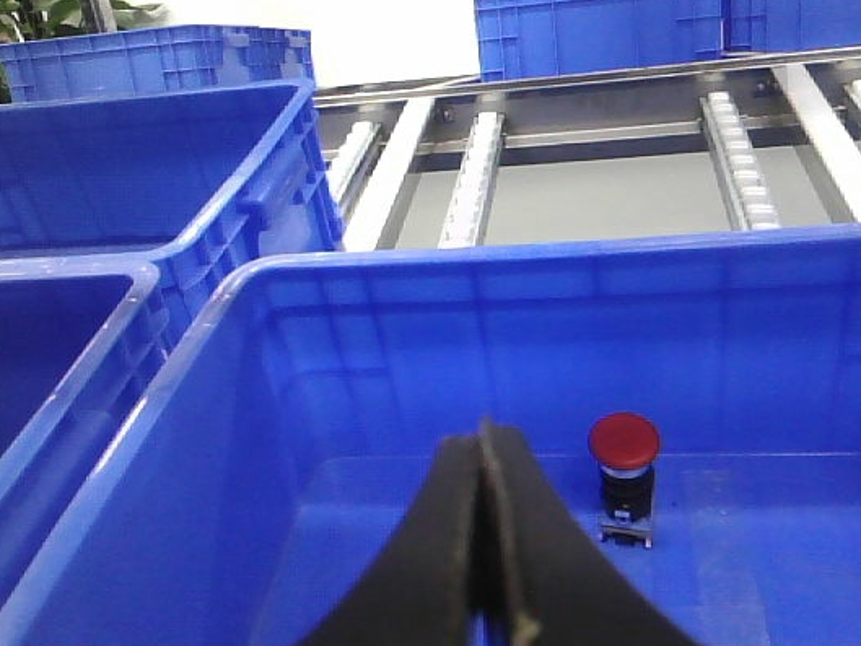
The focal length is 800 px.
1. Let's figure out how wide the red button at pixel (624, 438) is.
Close to 3.6 cm.
